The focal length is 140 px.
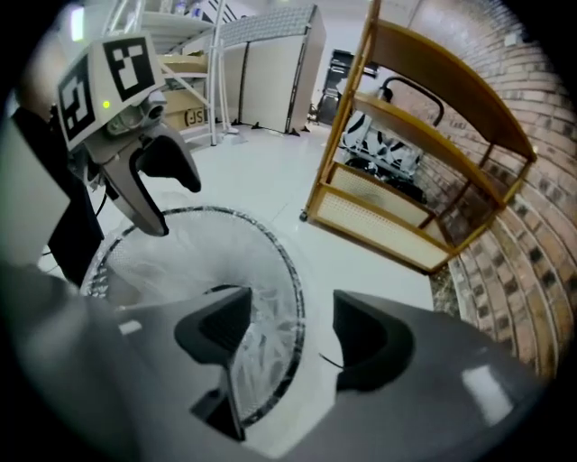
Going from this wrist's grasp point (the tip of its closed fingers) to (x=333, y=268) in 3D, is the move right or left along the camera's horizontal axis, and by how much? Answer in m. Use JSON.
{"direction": "right", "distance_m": 0.149}

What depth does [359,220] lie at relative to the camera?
443mm

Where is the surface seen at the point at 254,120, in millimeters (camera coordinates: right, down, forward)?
(-529, -1563, 1676)

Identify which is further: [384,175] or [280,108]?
[280,108]

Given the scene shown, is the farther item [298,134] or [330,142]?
[298,134]

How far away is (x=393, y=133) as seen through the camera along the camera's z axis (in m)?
0.79

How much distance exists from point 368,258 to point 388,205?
342 mm

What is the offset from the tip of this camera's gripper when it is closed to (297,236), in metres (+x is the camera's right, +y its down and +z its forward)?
(0.031, -0.015, 0.393)

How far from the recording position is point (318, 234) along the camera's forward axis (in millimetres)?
526

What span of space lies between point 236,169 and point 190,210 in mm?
731

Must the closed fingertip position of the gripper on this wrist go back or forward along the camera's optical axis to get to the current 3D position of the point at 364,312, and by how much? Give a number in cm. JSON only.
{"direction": "back", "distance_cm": 5.2}

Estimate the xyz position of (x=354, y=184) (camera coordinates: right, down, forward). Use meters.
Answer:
(0.323, -0.212, 0.634)

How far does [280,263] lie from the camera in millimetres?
140

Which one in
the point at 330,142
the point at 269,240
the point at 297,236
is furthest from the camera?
the point at 297,236

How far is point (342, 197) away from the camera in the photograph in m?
0.42

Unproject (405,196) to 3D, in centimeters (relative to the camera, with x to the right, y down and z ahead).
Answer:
(56.8, -15.0, 55.1)

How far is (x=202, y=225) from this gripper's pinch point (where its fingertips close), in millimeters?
141

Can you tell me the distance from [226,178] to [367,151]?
1.09 m

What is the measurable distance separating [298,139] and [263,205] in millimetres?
1413

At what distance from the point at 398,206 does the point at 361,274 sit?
0.45 m

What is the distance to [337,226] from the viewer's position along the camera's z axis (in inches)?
19.55

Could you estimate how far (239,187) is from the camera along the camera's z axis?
2.126 ft

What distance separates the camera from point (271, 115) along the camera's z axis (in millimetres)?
1526

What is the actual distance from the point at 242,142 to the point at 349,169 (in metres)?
1.07

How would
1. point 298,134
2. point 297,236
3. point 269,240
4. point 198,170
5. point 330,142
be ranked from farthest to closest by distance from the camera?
point 298,134 → point 198,170 → point 297,236 → point 330,142 → point 269,240

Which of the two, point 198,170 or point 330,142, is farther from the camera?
point 198,170

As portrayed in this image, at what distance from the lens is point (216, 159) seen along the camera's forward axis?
84.2 centimetres
